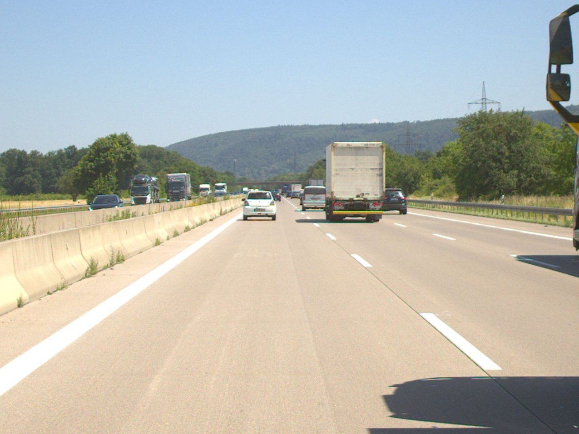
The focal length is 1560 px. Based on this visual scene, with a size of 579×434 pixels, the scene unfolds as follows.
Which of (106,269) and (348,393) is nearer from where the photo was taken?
(348,393)

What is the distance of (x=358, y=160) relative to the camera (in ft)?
239

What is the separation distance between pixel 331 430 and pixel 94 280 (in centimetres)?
1587

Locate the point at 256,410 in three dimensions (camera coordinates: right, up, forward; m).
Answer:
(-0.22, -1.32, 10.68)

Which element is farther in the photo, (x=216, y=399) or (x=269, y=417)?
(x=216, y=399)

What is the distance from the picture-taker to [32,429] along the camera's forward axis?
983 centimetres

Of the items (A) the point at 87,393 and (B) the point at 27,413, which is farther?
(A) the point at 87,393

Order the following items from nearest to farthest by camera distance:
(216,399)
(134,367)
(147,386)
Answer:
(216,399), (147,386), (134,367)

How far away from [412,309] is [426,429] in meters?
9.69

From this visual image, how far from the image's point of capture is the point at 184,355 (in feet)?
46.2

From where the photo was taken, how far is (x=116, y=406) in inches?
429

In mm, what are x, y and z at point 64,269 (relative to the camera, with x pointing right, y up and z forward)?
(-3424, -796, 23661)

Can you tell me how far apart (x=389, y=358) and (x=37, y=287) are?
8.20 meters

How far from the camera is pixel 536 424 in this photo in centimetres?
1009

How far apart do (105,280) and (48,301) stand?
15.9ft

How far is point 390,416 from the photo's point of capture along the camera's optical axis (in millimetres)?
10426

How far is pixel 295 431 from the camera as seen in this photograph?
9.71 meters

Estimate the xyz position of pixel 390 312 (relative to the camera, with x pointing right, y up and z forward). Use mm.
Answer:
(1247, -1163, 19155)

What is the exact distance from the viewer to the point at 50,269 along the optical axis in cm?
2262

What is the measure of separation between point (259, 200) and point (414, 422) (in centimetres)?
6720

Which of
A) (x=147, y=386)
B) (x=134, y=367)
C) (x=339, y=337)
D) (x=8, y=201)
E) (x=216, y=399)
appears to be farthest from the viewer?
(x=8, y=201)

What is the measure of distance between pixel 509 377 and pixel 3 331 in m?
6.13

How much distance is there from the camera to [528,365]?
13446 millimetres
